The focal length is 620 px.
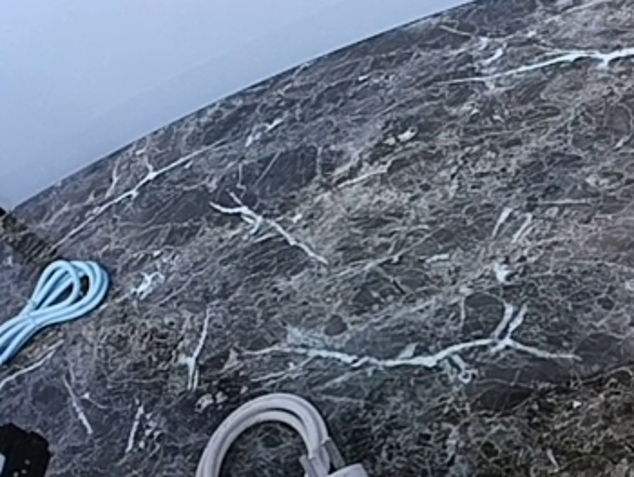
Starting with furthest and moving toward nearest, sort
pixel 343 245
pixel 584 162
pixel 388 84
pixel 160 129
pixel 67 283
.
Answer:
pixel 160 129
pixel 67 283
pixel 388 84
pixel 343 245
pixel 584 162

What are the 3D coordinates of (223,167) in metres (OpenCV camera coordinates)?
(-0.091, -0.069, 0.600)

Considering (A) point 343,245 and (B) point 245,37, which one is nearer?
(A) point 343,245

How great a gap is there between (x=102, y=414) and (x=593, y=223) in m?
0.400

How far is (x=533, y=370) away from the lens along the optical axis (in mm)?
318

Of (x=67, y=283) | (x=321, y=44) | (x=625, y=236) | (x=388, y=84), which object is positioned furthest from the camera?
(x=321, y=44)

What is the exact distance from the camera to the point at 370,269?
424 mm

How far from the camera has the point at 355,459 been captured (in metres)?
0.341

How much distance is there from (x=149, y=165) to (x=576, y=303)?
50.5 cm

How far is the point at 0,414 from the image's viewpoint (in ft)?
1.860

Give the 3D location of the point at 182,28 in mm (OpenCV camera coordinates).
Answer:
(-151, -231, 651)

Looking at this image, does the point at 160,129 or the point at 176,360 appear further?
the point at 160,129

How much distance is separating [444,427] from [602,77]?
0.941ft

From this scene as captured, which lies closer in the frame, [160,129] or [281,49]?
[281,49]

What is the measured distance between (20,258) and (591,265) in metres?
0.674

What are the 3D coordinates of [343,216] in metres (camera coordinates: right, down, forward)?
(0.020, -0.016, 0.469)

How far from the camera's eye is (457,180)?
0.432 metres

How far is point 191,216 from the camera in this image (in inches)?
22.69

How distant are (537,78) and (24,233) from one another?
2.160 ft

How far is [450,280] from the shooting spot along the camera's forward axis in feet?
1.259

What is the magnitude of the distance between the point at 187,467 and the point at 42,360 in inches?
10.08

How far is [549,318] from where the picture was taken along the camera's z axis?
13.06 inches

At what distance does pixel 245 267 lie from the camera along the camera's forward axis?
0.492 meters
